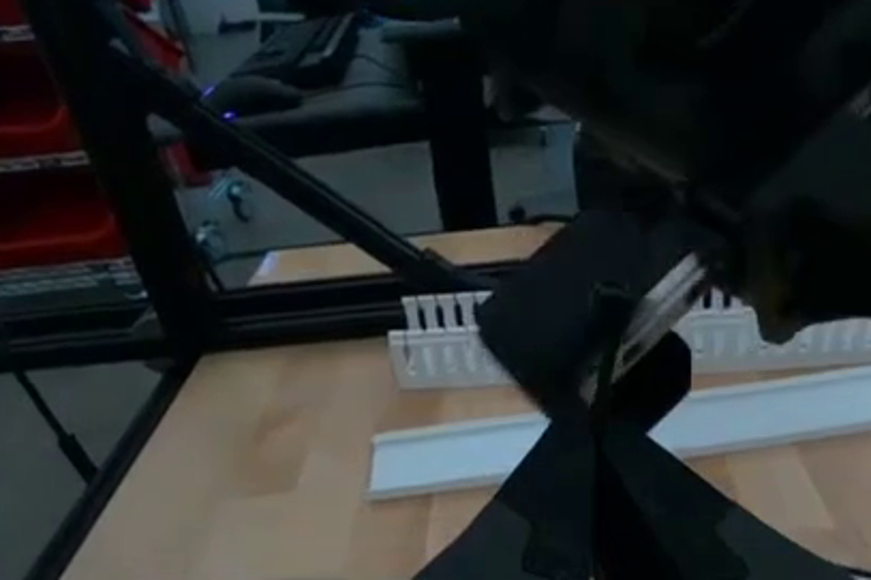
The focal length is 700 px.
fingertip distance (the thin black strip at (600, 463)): 2.1 centimeters.
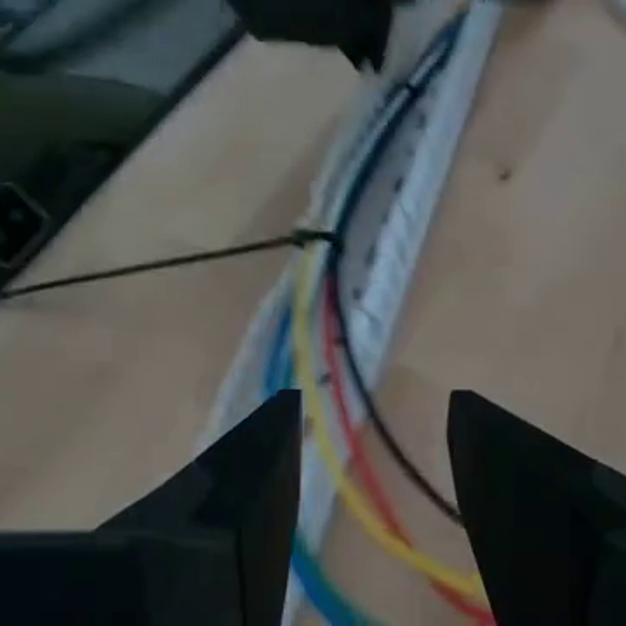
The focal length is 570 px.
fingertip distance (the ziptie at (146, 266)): 28.4 centimeters.
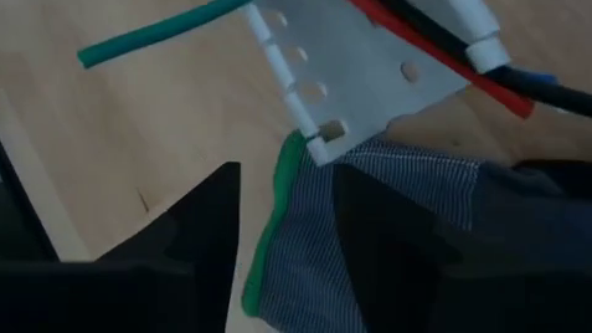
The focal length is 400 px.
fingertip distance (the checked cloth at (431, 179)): 4.6 centimeters.
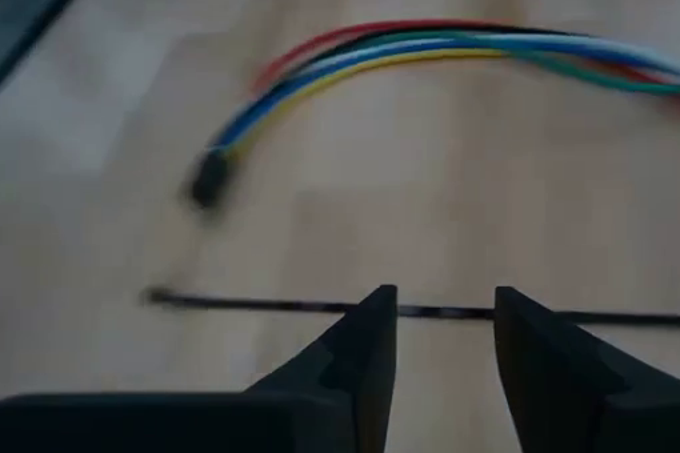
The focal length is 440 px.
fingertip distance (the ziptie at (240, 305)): 13.8 centimeters.
